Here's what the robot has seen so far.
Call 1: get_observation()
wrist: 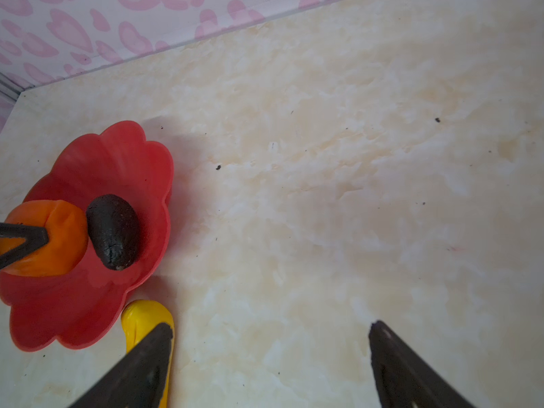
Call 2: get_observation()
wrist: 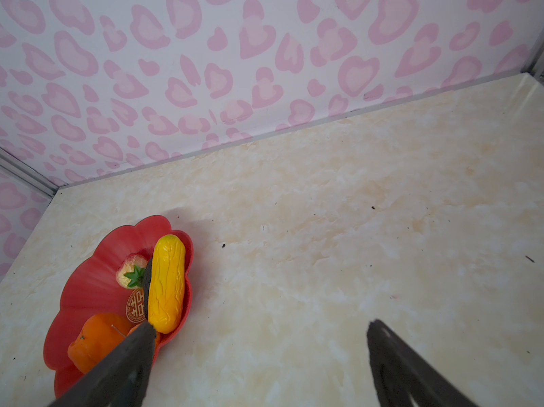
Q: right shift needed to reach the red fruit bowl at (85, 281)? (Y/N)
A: N
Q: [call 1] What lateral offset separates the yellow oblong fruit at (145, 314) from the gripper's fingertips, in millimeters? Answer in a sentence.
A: In the left-right direction, the yellow oblong fruit at (145, 314) is displaced from the claw by 114 millimeters left.
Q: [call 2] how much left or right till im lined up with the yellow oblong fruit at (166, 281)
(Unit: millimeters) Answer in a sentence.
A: The TCP must translate sideways to align with the yellow oblong fruit at (166, 281), by 120 millimeters left.
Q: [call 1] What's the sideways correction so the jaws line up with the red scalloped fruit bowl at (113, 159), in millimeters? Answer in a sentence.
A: The TCP must translate sideways to align with the red scalloped fruit bowl at (113, 159), by 213 millimeters left.
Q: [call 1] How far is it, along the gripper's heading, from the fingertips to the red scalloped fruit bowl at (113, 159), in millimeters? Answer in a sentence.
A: Only counting the approach direction, the red scalloped fruit bowl at (113, 159) is forward of the fingertip plane by 253 millimeters.
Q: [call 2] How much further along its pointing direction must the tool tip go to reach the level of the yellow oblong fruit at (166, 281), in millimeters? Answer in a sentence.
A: The fingertips would come level with the yellow oblong fruit at (166, 281) after a forward move of 170 millimeters.
